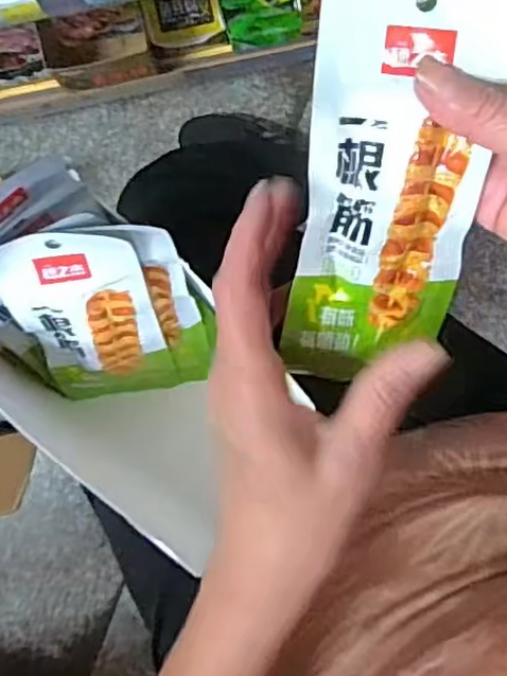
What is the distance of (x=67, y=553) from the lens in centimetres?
98.7

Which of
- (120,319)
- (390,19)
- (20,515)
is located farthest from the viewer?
(20,515)

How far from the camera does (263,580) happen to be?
285 millimetres

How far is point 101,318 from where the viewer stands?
15.23 inches

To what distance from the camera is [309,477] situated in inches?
10.67

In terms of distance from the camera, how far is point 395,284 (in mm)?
280

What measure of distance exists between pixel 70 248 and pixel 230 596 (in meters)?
0.17

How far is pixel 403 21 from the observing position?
0.22 m

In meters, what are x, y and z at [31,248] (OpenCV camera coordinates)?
(-0.109, -0.046, 0.342)

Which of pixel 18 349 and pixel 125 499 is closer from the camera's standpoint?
pixel 18 349

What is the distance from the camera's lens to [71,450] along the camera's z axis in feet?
1.62

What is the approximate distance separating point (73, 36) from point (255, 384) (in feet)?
2.23

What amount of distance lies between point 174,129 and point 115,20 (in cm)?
18.6

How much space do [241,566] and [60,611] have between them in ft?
2.58

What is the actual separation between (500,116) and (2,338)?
32.5 centimetres

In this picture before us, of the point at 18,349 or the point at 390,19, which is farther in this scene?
the point at 18,349

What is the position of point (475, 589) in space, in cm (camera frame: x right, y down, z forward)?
(10.4, 11.3, 33.9)

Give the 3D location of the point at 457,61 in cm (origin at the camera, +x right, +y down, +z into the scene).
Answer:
(7.4, -9.9, 22.7)

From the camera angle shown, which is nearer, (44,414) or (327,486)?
(327,486)

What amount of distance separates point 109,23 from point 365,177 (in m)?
0.66

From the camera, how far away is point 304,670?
0.37 m

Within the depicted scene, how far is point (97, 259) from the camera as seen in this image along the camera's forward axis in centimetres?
35.0

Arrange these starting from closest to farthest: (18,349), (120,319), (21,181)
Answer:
(21,181) < (120,319) < (18,349)
